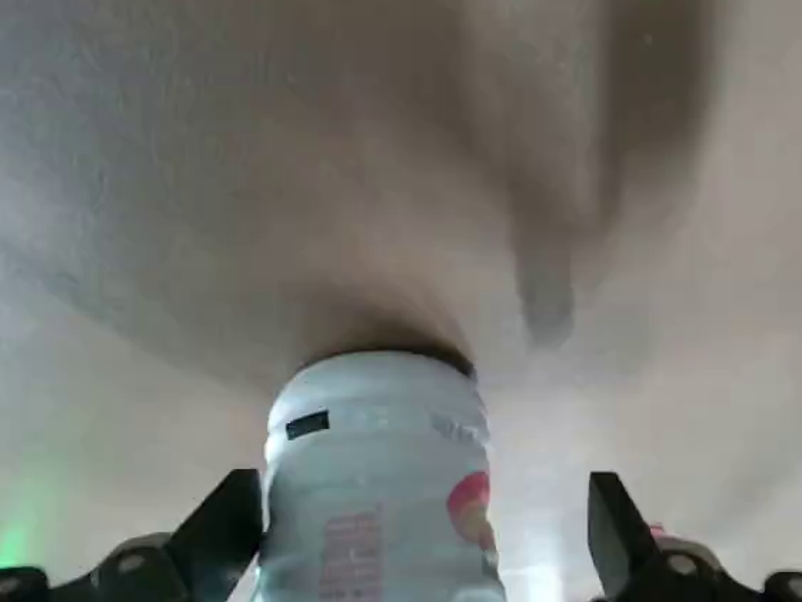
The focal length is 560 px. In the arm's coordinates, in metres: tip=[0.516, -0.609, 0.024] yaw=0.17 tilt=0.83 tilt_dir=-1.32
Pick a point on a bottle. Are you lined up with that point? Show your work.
Bottle: at (378, 548)
Going straight down, the gripper lands at: (424, 388)
Error right in the image ≈ -0.010 m
Error up in the image ≈ 0.031 m (measured parallel to the ground, though from here the point appears below the landing spot)
Image right, in the arm's axes = (cos(yaw), sin(yaw)) = (cos(0.17), sin(0.17)) = (0.986, 0.169)
Image up, in the arm's axes = (-sin(yaw), cos(yaw)) = (-0.169, 0.986)
Move = error right · image right + error up · image up = -0.010 · (0.986, 0.169) + 0.031 · (-0.169, 0.986) = (-0.015, 0.029) m
New position = tip + move = (0.516, -0.609) + (-0.015, 0.029) = (0.501, -0.580) m
Length of the move = √((-0.015)² + 0.029²) = 0.033 m
Lined up (within 0.02 m)? 0.033 ≥ 0.02, so no
